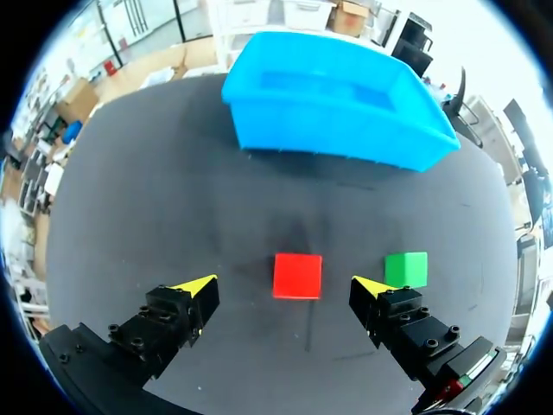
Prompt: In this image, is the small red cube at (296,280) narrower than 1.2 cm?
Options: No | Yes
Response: No

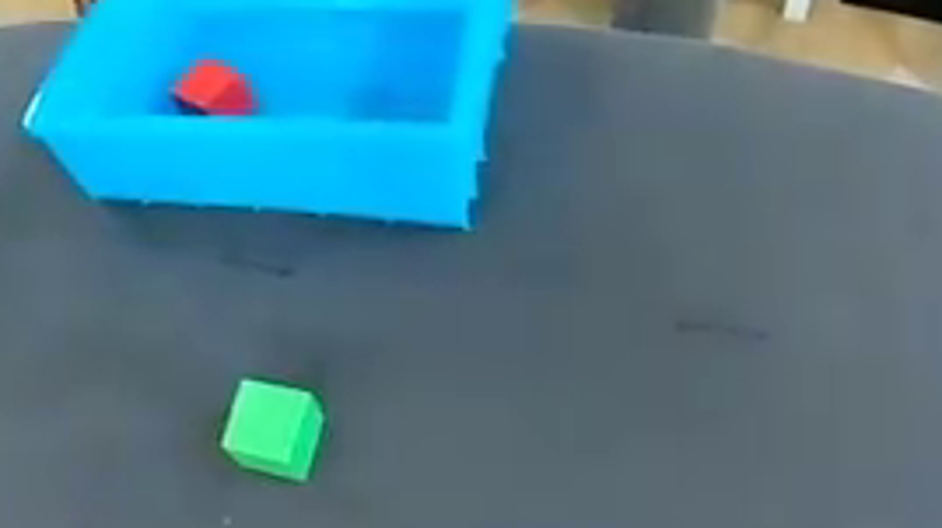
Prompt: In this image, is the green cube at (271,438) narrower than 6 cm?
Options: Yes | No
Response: Yes

